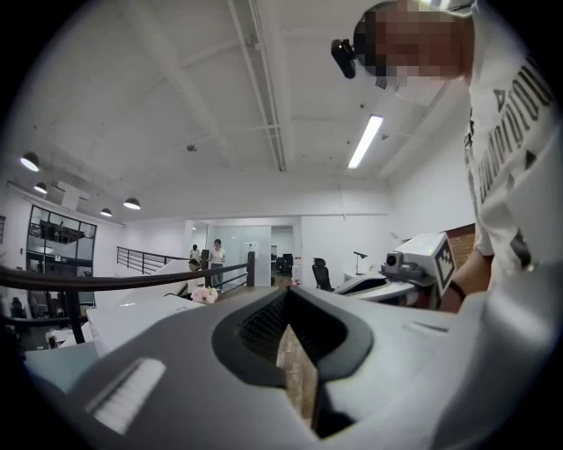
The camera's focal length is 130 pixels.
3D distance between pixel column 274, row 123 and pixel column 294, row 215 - 2.04 metres
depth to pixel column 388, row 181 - 3.08 metres
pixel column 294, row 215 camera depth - 3.25 metres
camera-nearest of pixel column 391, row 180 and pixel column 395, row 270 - pixel column 395, row 270
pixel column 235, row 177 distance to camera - 3.57 metres
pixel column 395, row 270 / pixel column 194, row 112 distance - 3.03 metres
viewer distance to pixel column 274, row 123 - 1.93 metres
